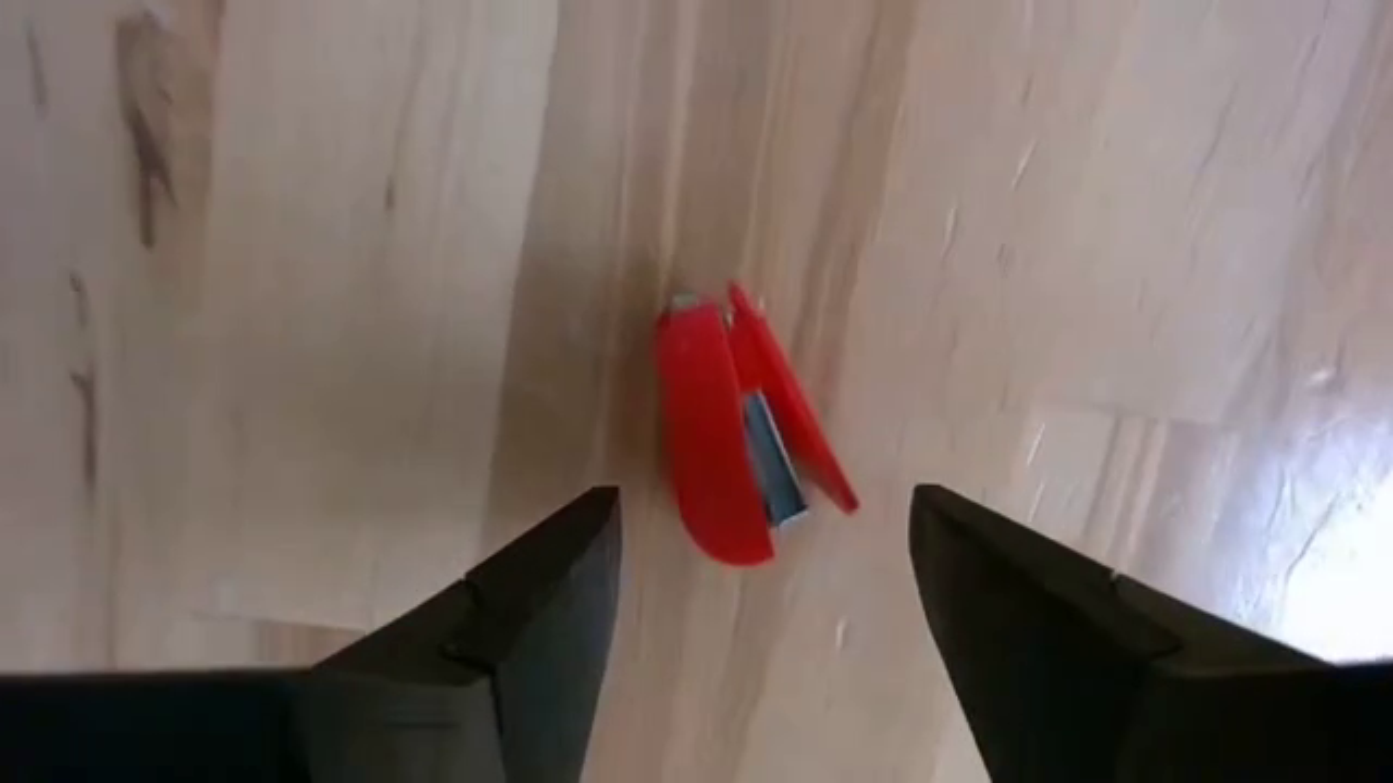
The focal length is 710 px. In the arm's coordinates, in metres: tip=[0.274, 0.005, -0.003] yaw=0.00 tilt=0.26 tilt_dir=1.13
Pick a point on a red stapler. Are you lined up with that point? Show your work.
Red stapler: at (745, 438)
Going straight down, the gripper lands at: (779, 512)
Error right in the picture ≈ -0.006 m
Error up in the picture ≈ 0.012 m
Picture right, in the arm's axes = (cos(yaw), sin(yaw)) = (cos(0.00), sin(0.00)) = (1.000, 0.000)
Picture up, in the arm's axes = (-sin(yaw), cos(yaw)) = (0.000, 1.000)
Move = error right * picture right + error up * picture up = -0.006 * (1.000, 0.000) + 0.012 * (0.000, 1.000) = (-0.006, 0.012) m
Goal = tip + move = (0.274, 0.005) + (-0.006, 0.012) = (0.268, 0.017) m
Length of the move = sqrt((-0.006)^2 + 0.012^2) = 0.013 m
Lined up (within 0.02 m)? 0.013 < 0.02, so yes
